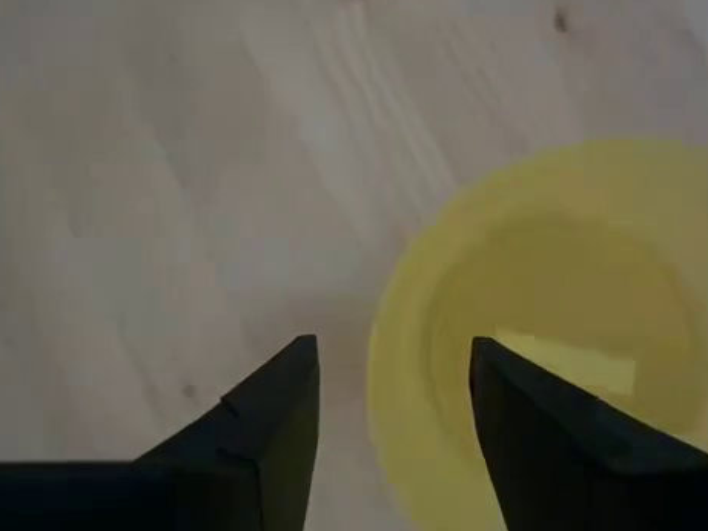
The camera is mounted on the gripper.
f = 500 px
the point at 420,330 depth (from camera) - 6.7 in
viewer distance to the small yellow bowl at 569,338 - 6.5 in
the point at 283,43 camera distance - 6.9 in
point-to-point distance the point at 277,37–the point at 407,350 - 4.6 in
